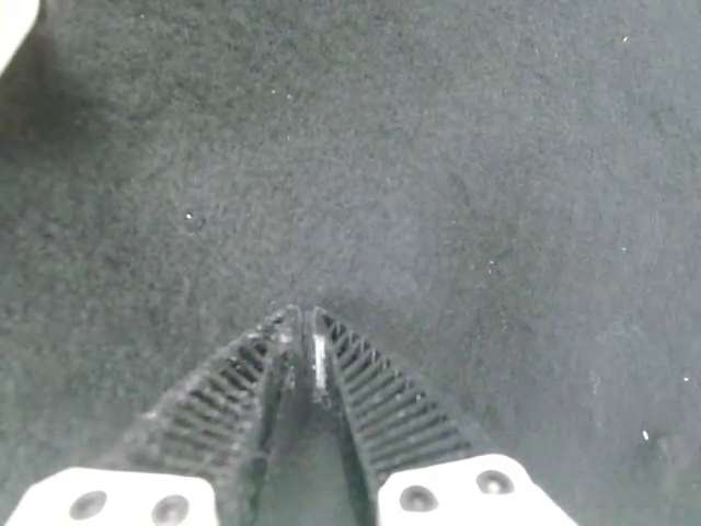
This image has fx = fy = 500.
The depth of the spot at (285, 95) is 0.151 meters.
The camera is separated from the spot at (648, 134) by 0.196 meters.
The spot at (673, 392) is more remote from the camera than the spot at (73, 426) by 0.062 meters.
